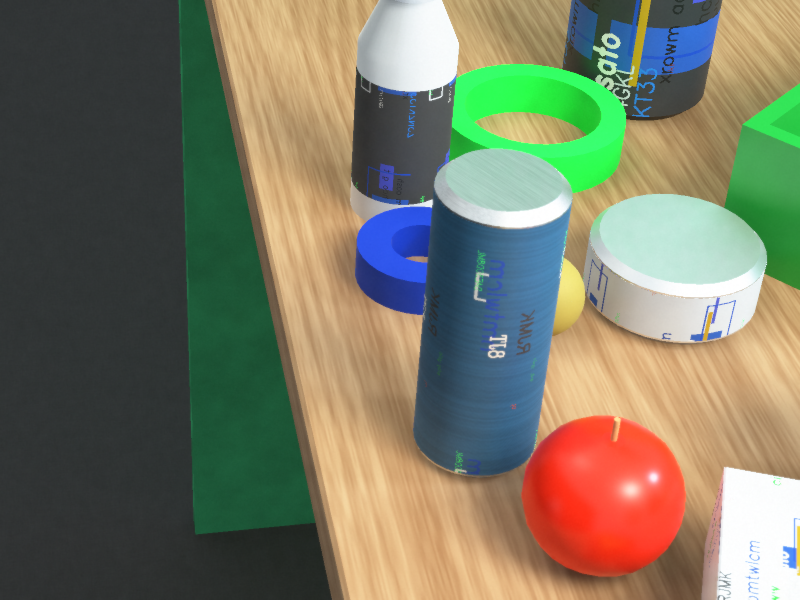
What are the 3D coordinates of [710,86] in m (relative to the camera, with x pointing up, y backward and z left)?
(0.130, -0.942, -0.189)

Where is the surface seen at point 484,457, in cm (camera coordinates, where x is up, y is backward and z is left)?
(-6.5, -64.0, -3.5)

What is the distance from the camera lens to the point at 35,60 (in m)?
2.210

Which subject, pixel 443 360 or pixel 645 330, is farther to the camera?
pixel 645 330

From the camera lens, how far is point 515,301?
0.593 meters

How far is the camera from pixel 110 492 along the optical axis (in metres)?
1.522

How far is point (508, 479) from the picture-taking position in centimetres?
65.3

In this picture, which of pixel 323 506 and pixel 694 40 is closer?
pixel 323 506

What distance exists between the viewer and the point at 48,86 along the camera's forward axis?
215.3cm

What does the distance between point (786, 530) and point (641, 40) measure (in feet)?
1.218

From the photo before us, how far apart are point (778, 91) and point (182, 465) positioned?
817 millimetres

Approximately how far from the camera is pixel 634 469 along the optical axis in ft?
1.902

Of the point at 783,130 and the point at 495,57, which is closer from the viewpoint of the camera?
the point at 783,130

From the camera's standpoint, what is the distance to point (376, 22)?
2.447ft

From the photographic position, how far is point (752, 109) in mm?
922

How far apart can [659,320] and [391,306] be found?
0.416ft

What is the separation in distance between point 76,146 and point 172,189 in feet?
0.538
